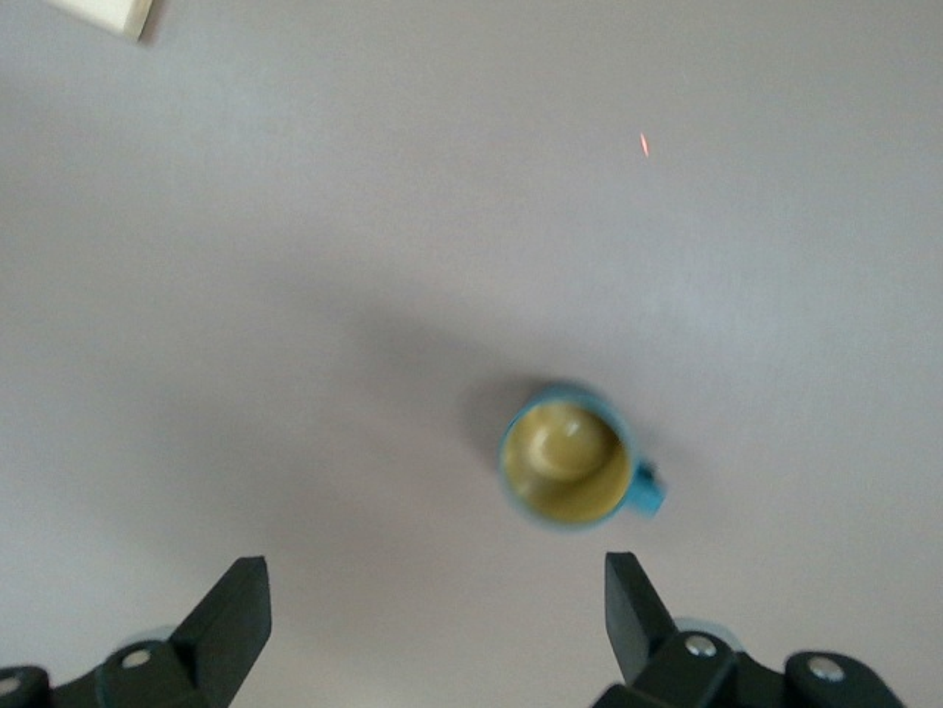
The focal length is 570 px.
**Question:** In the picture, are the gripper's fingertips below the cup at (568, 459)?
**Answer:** Yep

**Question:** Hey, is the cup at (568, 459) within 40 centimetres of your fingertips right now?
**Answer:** Yep

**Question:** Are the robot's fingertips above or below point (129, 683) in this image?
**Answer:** Above

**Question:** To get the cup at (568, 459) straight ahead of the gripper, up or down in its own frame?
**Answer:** Down

